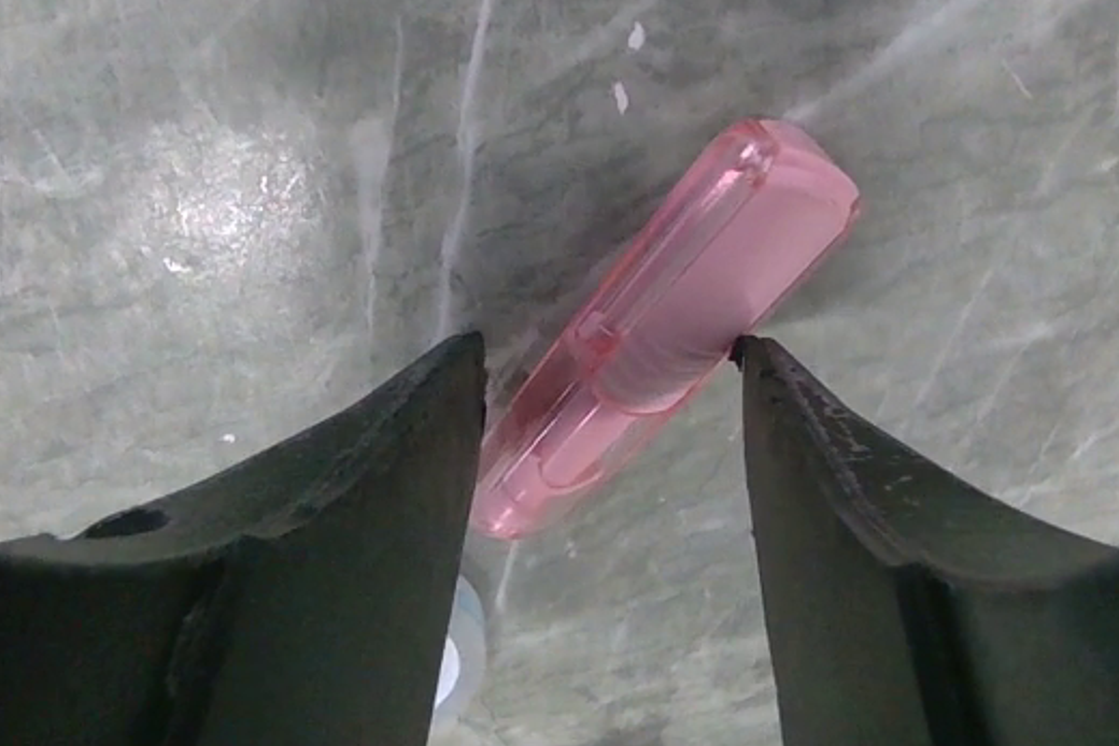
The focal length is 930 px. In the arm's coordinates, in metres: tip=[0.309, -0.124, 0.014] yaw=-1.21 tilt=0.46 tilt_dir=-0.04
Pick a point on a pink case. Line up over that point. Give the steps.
Pink case: pixel (668, 323)
Spot straight below the gripper: (609, 351)
Gap right in the image ≈ 0.008 m
Gap up in the image ≈ 0.010 m
Image right, in the arm's axes = (cos(yaw), sin(yaw)) = (cos(-1.21), sin(-1.21)) = (0.353, -0.936)
Image up, in the arm's axes = (-sin(yaw), cos(yaw)) = (0.936, 0.353)
Move = gap right × image right + gap up × image up = 0.008 × (0.353, -0.936) + 0.010 × (0.936, 0.353) = (0.012, -0.004) m
New position = tip + move = (0.309, -0.124) + (0.012, -0.004) = (0.321, -0.128) m
Length of the move = √(0.012² + (-0.004)²) = 0.013 m
Lined up already (within 0.02 m)? 0.013 < 0.02, so yes
